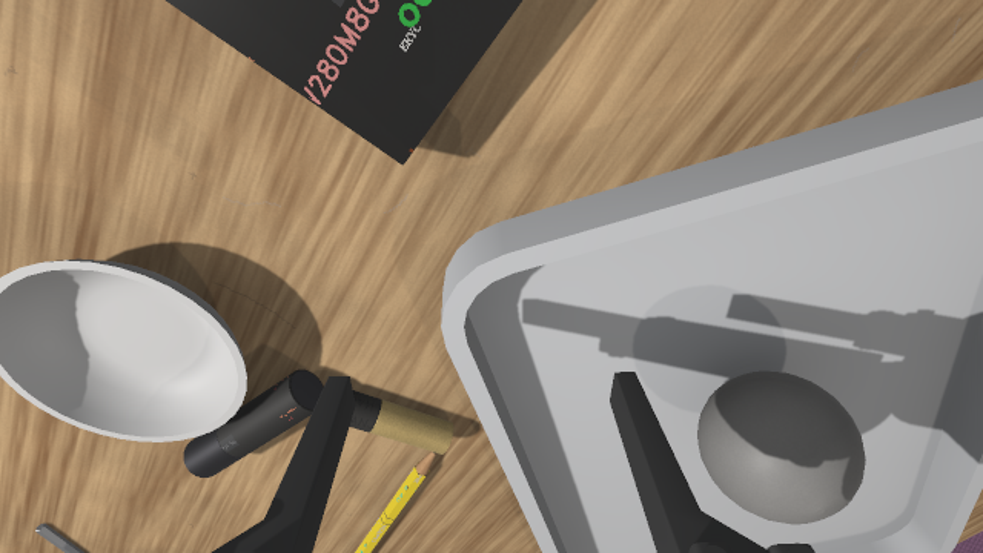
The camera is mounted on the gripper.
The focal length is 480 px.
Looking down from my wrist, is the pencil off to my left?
yes

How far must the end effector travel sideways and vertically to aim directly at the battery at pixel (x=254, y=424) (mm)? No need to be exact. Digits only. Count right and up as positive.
[-90, -56]

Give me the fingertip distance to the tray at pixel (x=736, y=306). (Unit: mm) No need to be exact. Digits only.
117

